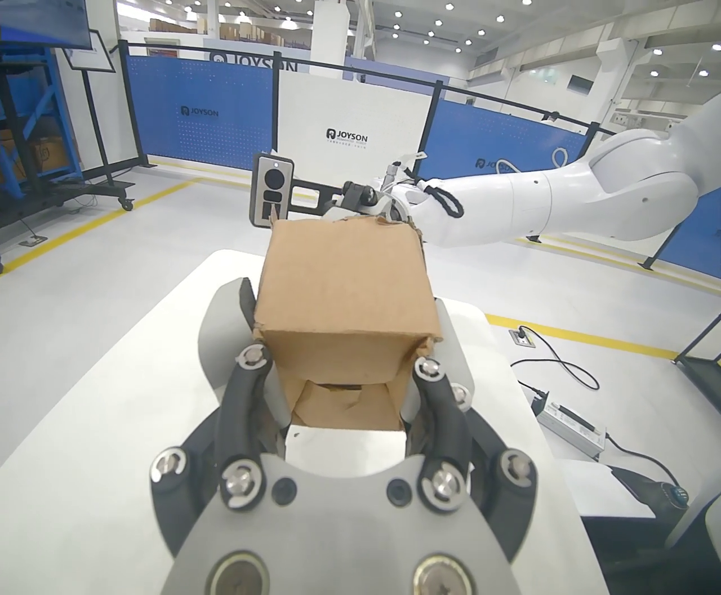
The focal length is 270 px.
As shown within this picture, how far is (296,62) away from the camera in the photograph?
221.7 cm

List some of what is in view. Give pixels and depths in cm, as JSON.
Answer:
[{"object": "carton", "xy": [343, 281], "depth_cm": 10.8}]

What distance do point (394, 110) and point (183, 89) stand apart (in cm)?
194.0

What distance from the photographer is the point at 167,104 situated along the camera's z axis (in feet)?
8.026

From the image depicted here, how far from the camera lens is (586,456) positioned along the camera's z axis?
3.242 feet

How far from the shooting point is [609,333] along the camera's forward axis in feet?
5.476

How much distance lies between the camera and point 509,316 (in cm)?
168.2

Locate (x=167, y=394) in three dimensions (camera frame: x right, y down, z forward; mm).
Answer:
(-206, 107, 307)

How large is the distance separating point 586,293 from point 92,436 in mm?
2831

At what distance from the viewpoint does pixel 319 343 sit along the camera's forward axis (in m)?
0.100

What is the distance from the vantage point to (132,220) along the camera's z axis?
1.845 meters

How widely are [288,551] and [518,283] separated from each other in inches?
94.76

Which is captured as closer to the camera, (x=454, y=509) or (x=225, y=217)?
(x=454, y=509)

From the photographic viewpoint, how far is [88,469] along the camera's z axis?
22.9 centimetres

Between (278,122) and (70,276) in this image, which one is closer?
(70,276)

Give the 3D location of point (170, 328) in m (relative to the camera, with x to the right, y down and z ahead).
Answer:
(-0.252, 0.038, 0.384)

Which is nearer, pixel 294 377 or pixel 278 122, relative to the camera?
pixel 294 377

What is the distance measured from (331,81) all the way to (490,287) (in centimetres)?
213.6
